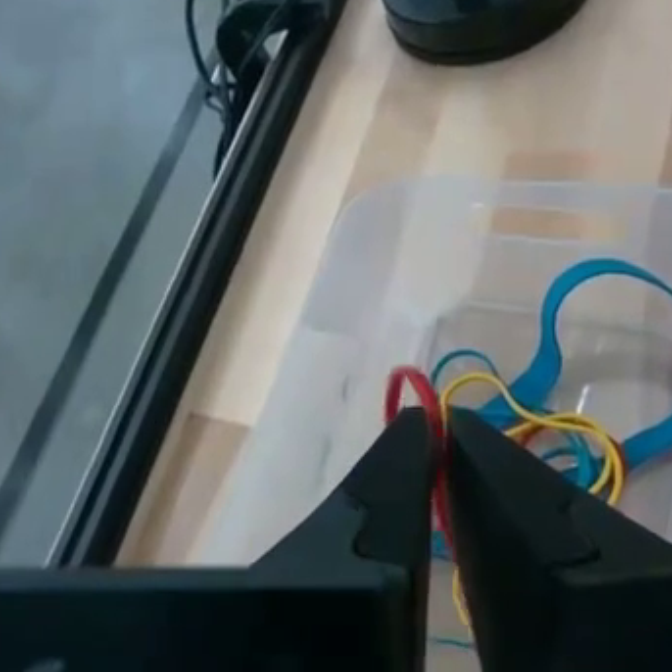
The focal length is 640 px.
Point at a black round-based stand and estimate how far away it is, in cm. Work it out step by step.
Position in the image: (473, 14)
Opposite edges: (388, 15), (573, 15)
Size in the image = 573 - 388 = 185 px
Real size ~ 10.4 cm
Distance from the camera = focal length * real size / size in the image = 640 * 10.4 / 185 = 36.0 cm
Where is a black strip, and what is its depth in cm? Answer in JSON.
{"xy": [93, 535], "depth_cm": 29.4}
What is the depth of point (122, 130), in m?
2.025
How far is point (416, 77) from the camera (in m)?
0.374
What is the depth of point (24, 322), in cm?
178.9
